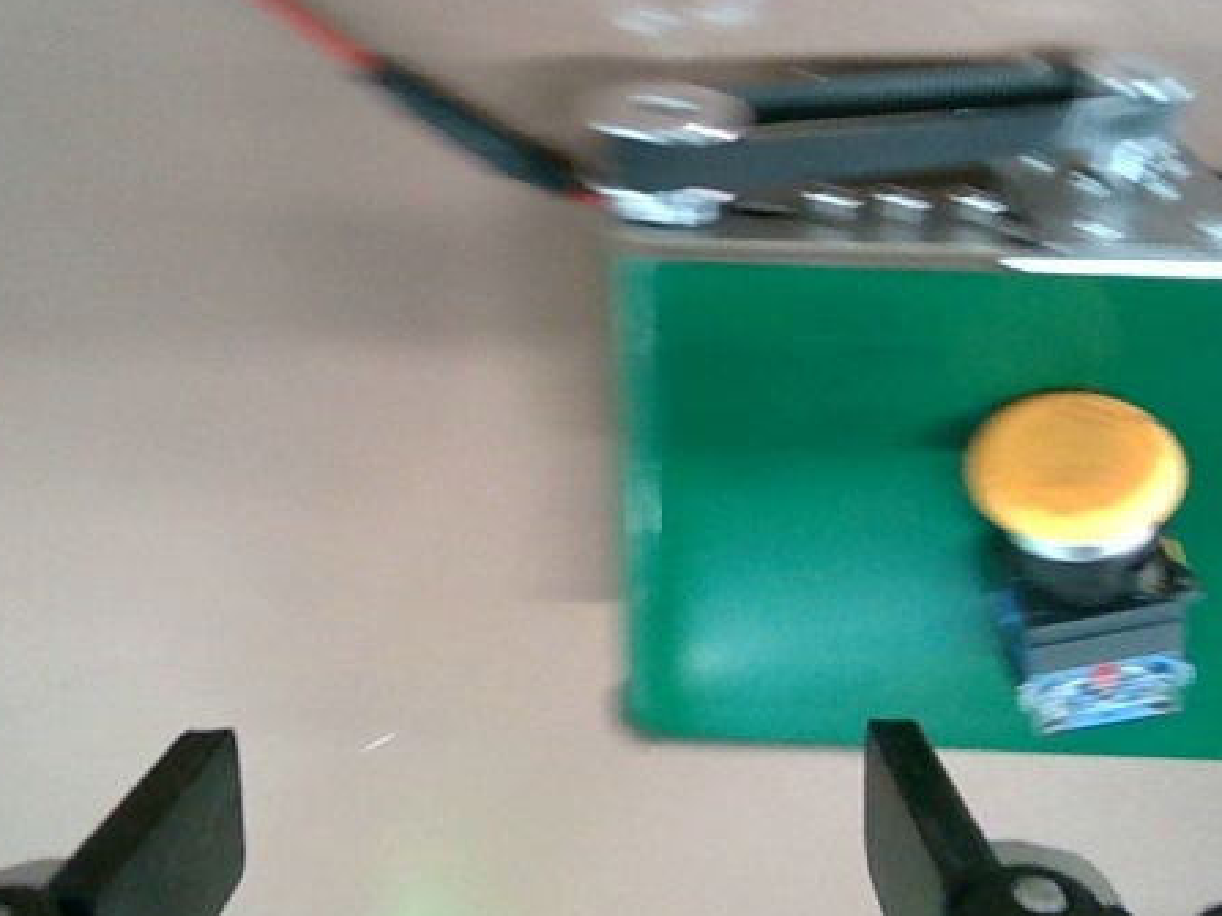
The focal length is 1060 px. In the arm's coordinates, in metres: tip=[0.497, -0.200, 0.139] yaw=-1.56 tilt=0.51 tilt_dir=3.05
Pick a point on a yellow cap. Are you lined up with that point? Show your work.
Yellow cap: at (1070, 466)
Going straight down, the gripper lands at: (614, 265)
Gap right in the picture ≈ 0.100 m
Gap up in the picture ≈ -0.002 m
Picture right, in the arm's axes = (cos(yaw), sin(yaw)) = (cos(-1.56), sin(-1.56)) = (0.011, -1.000)
Picture up, in the arm's axes = (-sin(yaw), cos(yaw)) = (1.000, 0.011)
Move = gap right × picture right + gap up × picture up = 0.100 × (0.011, -1.000) + (-0.002) × (1.000, 0.011) = (-0.001, -0.100) m
New position = tip + move = (0.497, -0.200) + (-0.001, -0.100) = (0.496, -0.300) m
Distance to move = √((-0.001)² + (-0.100)²) = 0.100 m
Lined up (within 0.02 m)? 0.100 ≥ 0.02, so no
